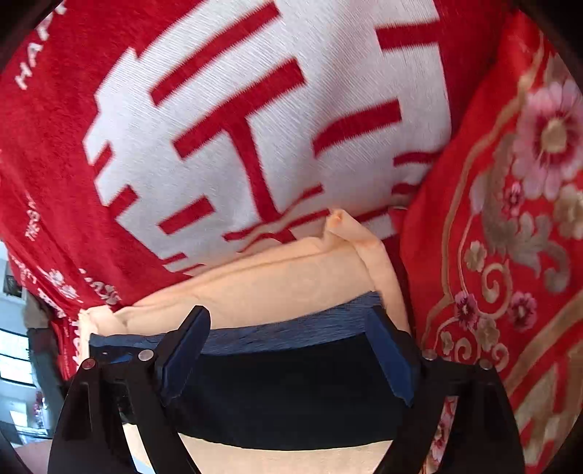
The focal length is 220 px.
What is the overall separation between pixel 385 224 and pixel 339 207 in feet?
0.162

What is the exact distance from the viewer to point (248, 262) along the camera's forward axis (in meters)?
0.221

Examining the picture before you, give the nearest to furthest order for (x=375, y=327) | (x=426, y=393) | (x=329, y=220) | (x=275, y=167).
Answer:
1. (x=426, y=393)
2. (x=375, y=327)
3. (x=275, y=167)
4. (x=329, y=220)

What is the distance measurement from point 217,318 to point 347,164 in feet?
0.696

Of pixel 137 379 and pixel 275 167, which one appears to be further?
pixel 275 167

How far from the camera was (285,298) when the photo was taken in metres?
0.211

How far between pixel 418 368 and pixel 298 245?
0.155m

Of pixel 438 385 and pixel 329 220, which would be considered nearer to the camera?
pixel 438 385

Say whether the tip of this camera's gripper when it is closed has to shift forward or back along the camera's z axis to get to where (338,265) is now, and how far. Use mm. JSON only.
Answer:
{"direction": "forward", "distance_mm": 65}

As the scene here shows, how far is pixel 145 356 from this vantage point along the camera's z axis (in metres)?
0.064

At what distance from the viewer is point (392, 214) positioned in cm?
17.2

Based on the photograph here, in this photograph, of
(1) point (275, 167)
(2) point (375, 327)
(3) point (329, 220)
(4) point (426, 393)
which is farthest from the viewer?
(3) point (329, 220)

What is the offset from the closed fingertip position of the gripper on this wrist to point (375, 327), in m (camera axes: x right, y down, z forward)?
(0.042, 0.002, -0.033)

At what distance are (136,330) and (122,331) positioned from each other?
8.6 cm

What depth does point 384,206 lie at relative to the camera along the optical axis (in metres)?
0.167

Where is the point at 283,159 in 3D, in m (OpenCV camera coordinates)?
(-0.001, -0.050, 0.121)

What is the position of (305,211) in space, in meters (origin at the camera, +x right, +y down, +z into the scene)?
(0.014, -0.026, 0.163)

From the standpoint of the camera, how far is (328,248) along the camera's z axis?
0.196 m

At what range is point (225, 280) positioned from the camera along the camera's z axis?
0.238 m

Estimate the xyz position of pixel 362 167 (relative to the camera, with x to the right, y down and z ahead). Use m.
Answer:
(0.049, -0.051, 0.131)

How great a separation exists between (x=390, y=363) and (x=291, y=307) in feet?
0.448

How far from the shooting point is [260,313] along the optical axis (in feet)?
0.720

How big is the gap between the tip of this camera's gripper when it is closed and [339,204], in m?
0.084

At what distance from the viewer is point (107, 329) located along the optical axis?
0.397 meters

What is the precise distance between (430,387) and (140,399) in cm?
9.1

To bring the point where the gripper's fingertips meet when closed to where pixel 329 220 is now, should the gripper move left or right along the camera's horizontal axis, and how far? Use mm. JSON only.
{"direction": "right", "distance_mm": 32}
